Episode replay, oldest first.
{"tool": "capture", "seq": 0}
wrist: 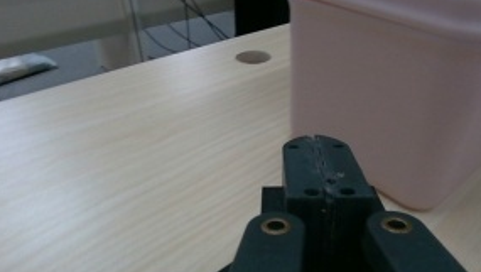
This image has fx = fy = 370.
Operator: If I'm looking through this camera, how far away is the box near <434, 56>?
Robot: around 0.199 m
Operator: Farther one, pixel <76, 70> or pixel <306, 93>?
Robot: pixel <76, 70>
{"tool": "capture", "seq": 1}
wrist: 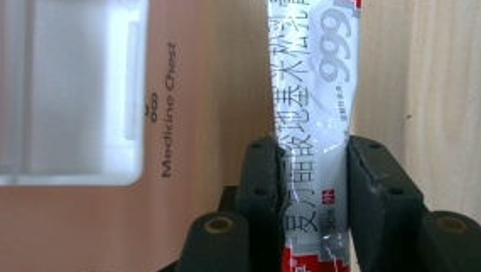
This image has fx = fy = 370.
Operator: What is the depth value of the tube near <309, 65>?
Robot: around 0.083 m
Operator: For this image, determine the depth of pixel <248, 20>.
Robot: around 0.183 m
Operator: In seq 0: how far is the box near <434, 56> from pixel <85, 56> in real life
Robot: around 2.372 m
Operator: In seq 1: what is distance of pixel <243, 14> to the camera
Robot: around 0.184 m
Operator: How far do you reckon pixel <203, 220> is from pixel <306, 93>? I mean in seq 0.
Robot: around 0.129 m
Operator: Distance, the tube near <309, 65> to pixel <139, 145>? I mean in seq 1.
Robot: around 0.043 m
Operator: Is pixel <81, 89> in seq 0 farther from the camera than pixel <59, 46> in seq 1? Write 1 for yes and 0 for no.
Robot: 1
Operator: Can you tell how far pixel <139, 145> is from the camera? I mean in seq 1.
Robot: around 0.086 m
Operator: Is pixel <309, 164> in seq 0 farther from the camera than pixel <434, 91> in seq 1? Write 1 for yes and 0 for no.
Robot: 0
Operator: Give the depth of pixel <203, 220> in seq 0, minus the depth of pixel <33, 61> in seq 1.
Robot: 0.182 m
